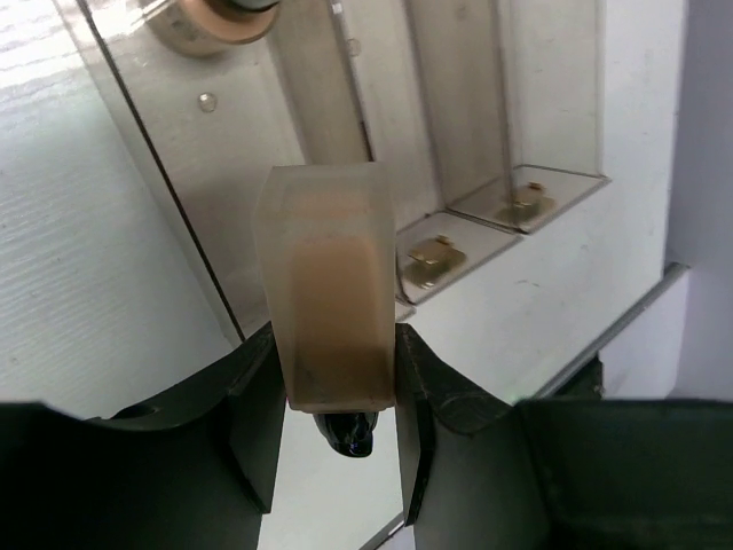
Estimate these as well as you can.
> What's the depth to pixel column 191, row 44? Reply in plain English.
It's about 181 mm away.
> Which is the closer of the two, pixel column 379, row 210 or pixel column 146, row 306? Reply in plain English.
pixel column 379, row 210
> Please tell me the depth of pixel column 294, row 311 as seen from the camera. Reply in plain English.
The camera is 111 mm from pixel column 294, row 311.
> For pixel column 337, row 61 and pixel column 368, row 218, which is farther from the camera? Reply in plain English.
Probably pixel column 337, row 61.
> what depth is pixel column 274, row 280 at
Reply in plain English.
Somewhere near 107 mm.
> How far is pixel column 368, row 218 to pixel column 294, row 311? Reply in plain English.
Best guess: 30 mm.
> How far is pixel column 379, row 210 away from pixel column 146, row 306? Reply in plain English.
Roughly 156 mm.
